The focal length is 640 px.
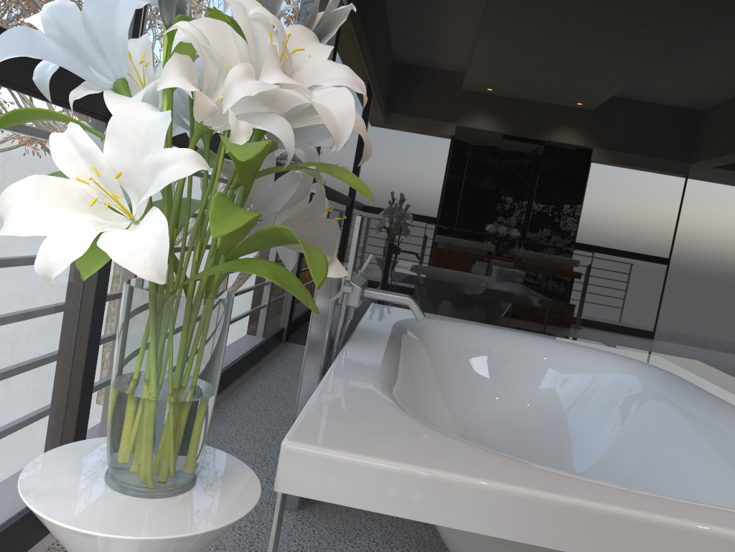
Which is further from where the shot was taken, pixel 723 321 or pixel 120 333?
pixel 723 321

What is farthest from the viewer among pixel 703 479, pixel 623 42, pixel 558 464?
pixel 623 42

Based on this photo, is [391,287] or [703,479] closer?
[703,479]

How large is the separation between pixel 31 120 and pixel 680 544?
1087 millimetres

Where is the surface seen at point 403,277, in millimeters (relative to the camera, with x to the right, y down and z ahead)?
(234, 53, 4106)

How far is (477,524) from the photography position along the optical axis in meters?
0.99

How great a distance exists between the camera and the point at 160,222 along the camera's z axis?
0.64 metres

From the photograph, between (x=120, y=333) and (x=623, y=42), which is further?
(x=623, y=42)

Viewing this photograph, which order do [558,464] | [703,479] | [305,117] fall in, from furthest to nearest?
[558,464] → [703,479] → [305,117]

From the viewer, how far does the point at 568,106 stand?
3.96 metres

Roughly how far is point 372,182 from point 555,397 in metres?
1.95

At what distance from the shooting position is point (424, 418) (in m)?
2.33

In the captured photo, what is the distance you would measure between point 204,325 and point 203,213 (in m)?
0.16

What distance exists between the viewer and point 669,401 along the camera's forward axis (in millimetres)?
2241

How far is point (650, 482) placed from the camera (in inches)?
80.6

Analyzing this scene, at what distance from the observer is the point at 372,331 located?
85.4 inches

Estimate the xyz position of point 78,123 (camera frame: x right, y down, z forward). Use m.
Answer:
(-0.34, -0.17, 0.75)

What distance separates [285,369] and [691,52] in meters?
3.09

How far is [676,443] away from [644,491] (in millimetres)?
1135

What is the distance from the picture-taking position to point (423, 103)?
4.03 m

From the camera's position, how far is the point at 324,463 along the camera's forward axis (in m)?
1.01

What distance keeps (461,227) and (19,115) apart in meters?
3.45

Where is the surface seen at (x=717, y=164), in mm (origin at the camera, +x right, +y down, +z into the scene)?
(2149, -646, 3910)
